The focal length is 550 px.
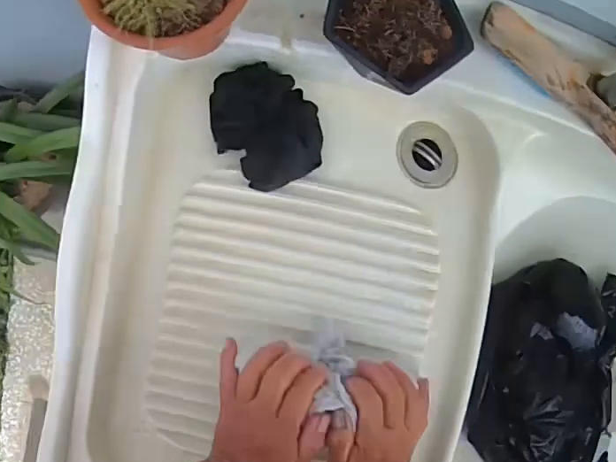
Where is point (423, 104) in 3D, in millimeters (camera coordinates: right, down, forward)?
(130, -134, 567)

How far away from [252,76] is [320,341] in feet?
0.869

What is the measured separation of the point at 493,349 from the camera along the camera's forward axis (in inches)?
23.62

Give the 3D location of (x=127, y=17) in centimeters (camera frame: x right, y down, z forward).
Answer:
(-11.4, -15.7, 35.9)

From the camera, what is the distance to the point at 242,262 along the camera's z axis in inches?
21.04

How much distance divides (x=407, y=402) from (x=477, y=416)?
19.2 cm

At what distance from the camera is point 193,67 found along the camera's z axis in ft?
1.751

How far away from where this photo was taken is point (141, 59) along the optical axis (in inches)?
18.65

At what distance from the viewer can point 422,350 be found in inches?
21.61

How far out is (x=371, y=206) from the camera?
560 mm

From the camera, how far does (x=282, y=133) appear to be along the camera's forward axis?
53.3 centimetres

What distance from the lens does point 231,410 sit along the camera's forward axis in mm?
456

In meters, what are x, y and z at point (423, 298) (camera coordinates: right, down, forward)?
(0.122, 0.062, 0.559)

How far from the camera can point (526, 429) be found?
59.0 cm
